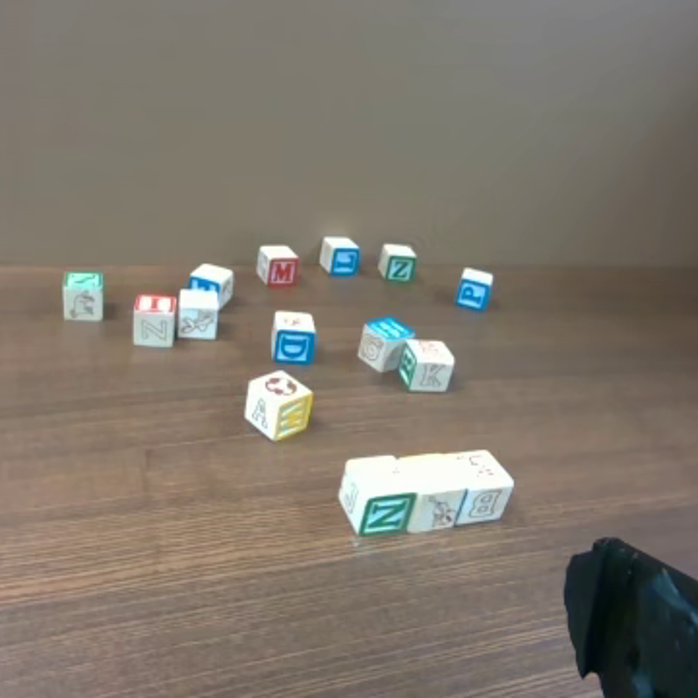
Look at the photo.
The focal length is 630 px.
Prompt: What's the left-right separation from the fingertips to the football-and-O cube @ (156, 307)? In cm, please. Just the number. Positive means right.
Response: -9.8

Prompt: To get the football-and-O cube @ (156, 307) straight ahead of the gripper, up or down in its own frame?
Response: down

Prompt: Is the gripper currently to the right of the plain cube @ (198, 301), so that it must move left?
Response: yes

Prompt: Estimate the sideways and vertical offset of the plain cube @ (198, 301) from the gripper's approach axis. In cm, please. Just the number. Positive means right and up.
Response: -6.7, -10.9

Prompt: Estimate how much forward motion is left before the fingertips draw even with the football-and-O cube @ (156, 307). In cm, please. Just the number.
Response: 37.3

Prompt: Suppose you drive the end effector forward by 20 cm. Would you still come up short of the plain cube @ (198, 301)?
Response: yes

